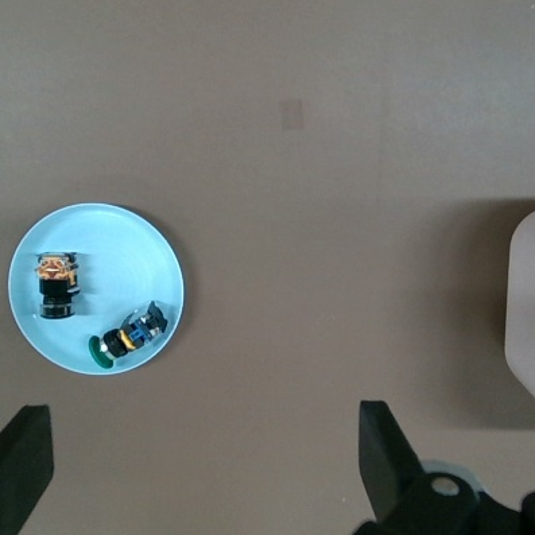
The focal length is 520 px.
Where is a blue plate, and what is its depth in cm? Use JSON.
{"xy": [108, 251], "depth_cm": 55.8}
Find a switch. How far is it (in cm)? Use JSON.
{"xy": [55, 282], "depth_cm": 53.4}
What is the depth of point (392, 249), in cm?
55.2
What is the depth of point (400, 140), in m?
0.538
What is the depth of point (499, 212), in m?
0.544
